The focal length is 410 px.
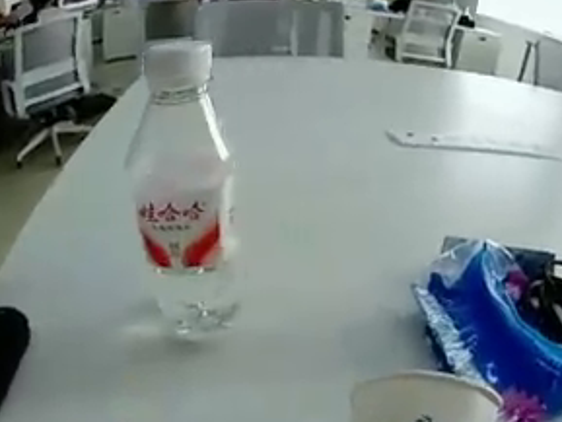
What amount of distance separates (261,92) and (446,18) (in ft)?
9.75

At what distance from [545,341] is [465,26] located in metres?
3.64

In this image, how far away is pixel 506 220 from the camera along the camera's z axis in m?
0.38

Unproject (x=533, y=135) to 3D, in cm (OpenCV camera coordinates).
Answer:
(44.7, -15.9, 64.3)

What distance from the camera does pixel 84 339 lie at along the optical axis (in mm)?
253

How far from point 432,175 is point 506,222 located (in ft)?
0.36

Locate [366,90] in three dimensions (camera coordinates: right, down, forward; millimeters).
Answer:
(154, -236, 761)

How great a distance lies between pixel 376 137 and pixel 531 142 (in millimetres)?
293

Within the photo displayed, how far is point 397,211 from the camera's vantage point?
38.6 centimetres

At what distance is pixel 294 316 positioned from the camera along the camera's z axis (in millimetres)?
269

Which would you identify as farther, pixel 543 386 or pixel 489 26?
pixel 489 26

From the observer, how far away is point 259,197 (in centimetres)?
40.5

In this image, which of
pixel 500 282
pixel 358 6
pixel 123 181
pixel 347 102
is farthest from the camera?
pixel 358 6

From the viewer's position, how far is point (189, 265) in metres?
0.21

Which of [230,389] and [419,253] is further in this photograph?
[419,253]

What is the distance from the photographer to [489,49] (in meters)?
3.09

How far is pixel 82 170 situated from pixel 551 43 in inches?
146.69

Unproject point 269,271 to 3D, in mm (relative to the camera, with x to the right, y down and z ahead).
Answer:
(-9, 45, 309)

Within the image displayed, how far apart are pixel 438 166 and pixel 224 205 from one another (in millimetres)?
355

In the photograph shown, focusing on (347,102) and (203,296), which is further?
(347,102)

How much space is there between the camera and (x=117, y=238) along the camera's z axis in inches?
13.79

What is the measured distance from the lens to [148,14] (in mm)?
2271

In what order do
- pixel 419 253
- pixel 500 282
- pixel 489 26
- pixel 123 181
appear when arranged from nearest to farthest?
pixel 500 282
pixel 419 253
pixel 123 181
pixel 489 26
